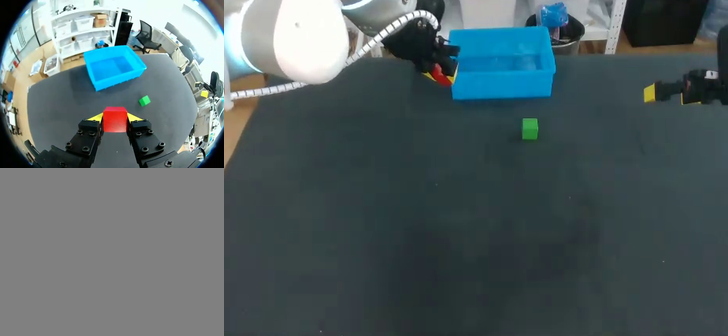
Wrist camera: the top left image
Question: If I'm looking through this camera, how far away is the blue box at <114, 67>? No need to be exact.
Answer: ~0.35 metres.

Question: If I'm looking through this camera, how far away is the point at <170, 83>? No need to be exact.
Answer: ~0.38 metres.

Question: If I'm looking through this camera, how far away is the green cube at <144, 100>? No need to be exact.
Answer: ~0.26 metres.

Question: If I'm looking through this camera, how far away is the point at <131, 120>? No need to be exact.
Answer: ~0.08 metres.

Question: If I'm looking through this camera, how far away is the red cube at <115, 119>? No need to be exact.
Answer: ~0.09 metres.

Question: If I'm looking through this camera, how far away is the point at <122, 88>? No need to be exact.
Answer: ~0.30 metres.

